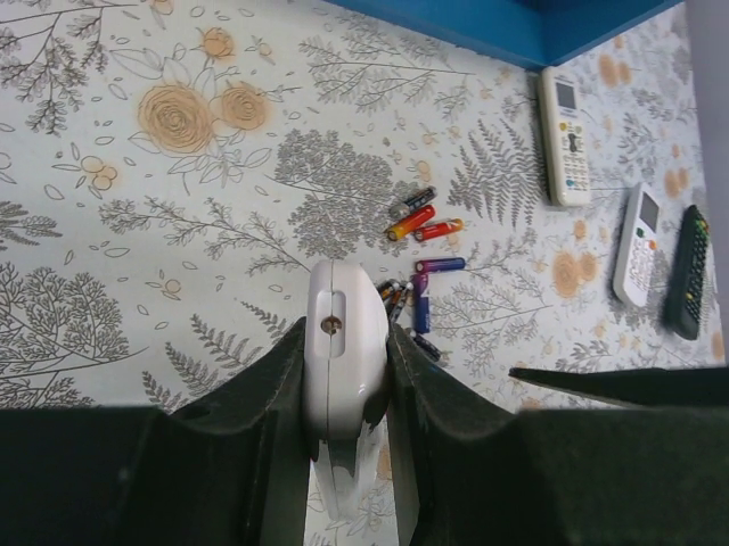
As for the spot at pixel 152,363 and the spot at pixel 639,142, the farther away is the spot at pixel 639,142.
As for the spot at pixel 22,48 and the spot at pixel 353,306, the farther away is the spot at pixel 22,48.
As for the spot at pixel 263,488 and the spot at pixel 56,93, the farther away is the spot at pixel 56,93.
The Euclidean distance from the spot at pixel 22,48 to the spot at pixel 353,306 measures 8.6 in.
